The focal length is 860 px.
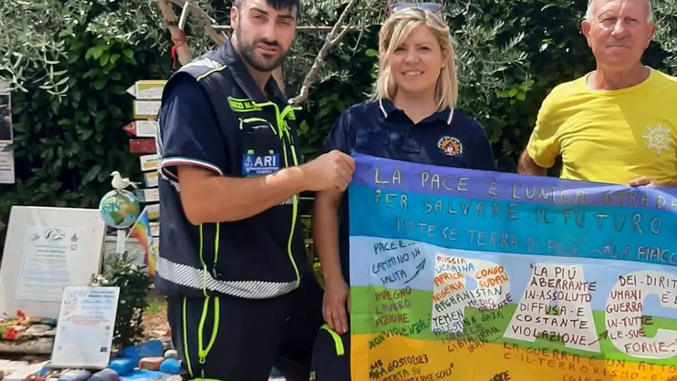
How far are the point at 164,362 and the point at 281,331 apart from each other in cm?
303

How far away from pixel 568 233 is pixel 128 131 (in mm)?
5179

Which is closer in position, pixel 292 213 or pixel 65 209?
pixel 292 213

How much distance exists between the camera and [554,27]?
612 cm

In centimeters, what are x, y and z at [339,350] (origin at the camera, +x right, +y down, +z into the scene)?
(1, 58, 310)

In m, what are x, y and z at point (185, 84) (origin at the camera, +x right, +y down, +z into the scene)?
(-0.48, -0.34, 2.85)

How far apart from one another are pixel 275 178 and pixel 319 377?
0.82 metres

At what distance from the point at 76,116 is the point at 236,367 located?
594 centimetres

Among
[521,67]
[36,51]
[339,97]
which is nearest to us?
[36,51]

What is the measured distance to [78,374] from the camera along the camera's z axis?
5.61 m

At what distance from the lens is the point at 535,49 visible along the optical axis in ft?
20.2

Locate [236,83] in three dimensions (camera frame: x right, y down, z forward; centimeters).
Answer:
(-33, -35, 292)

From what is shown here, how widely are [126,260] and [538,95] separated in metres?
3.29

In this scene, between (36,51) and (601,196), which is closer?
(601,196)

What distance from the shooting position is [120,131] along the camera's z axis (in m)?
8.40

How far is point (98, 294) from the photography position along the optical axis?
6144mm

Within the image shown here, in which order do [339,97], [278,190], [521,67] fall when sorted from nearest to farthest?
[278,190]
[521,67]
[339,97]

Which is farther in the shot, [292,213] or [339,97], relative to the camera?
[339,97]

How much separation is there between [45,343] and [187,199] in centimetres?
403

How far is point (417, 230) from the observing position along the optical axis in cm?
305

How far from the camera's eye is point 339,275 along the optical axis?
122 inches

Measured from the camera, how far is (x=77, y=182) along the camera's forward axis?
8819 millimetres

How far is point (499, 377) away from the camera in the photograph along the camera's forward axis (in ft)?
9.99
